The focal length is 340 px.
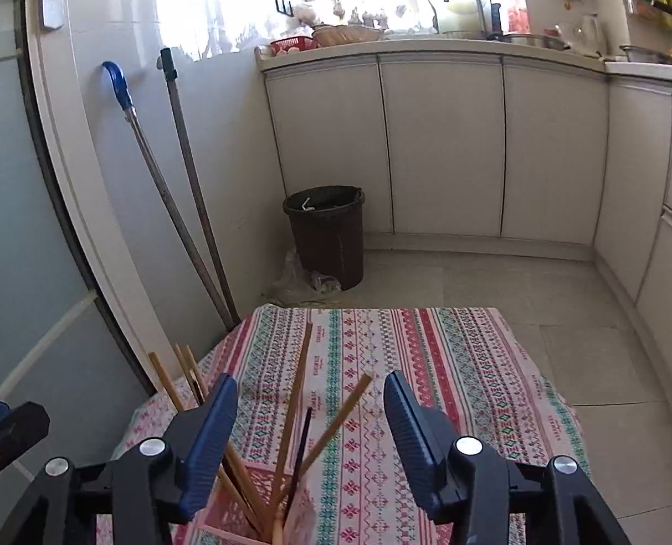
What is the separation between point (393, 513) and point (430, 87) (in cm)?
109.7

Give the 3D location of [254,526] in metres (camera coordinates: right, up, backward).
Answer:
(-0.073, -0.236, -0.247)

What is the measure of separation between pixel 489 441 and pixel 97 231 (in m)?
0.58

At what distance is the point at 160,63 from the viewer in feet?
1.76

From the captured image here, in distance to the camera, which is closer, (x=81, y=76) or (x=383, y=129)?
(x=81, y=76)

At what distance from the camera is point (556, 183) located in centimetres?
98.0

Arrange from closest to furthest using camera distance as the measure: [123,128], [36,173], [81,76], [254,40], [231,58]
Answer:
[36,173], [81,76], [123,128], [231,58], [254,40]

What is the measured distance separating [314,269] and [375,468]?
79.2 cm

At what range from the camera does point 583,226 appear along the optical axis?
3.339 ft

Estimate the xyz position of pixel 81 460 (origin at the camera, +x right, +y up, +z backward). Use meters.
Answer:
(-0.352, -0.257, -0.321)

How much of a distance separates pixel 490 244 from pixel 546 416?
92.5cm

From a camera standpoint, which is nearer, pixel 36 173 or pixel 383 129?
pixel 36 173

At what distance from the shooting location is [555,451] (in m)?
0.31

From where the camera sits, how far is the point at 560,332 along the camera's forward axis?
82.2cm

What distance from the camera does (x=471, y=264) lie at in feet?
3.87

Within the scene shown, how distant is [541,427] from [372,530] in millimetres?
243

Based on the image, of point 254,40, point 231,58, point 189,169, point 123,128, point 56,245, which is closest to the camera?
point 56,245

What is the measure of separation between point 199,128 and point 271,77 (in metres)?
0.45

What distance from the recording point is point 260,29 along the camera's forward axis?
100.3 cm

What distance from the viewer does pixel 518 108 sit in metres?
0.90

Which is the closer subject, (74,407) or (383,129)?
(74,407)

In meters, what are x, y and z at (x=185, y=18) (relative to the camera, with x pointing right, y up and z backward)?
(-0.365, 0.664, -0.631)

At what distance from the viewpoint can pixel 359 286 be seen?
1.14 meters
